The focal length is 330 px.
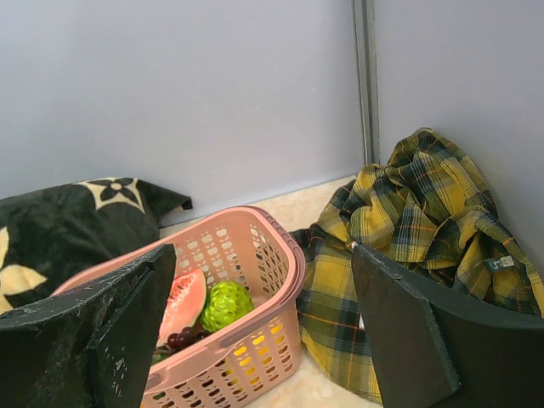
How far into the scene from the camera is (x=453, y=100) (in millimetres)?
450

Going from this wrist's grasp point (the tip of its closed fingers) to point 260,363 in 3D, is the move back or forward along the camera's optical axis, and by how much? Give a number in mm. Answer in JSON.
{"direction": "forward", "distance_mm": 223}

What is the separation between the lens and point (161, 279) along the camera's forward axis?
0.134 metres

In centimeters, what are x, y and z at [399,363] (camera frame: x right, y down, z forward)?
(3.9, 4.8, 10.1)

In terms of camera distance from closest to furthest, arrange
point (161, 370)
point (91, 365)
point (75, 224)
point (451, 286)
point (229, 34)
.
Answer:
point (91, 365) → point (161, 370) → point (451, 286) → point (75, 224) → point (229, 34)

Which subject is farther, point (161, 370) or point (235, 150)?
point (235, 150)

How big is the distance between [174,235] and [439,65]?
1.436ft

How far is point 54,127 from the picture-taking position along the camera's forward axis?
26.39 inches

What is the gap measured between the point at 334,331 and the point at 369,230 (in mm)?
152

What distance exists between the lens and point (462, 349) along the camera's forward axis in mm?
69

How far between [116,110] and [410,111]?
1.859 ft

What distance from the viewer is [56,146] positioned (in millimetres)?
692

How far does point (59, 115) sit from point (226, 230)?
45.9 cm

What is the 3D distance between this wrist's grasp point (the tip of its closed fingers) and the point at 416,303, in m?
0.074

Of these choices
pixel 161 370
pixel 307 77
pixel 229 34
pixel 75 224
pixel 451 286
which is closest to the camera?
pixel 161 370

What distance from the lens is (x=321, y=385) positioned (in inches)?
16.27

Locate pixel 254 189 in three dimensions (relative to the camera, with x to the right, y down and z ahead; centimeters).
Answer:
(-4.2, -4.1, 80.9)

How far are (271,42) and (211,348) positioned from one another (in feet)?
1.868

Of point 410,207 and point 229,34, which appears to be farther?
point 229,34

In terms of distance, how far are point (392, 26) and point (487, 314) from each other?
60.6 centimetres

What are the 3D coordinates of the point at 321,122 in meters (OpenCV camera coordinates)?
(0.112, -0.188, 0.746)

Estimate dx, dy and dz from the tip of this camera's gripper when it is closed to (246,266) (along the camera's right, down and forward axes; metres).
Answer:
(-0.036, 0.071, 0.360)

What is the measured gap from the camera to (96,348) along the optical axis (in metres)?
0.082

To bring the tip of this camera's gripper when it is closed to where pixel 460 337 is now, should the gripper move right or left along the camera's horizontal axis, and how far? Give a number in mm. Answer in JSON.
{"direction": "right", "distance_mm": 43}

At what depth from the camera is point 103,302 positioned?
0.086m

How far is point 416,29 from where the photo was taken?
491 mm
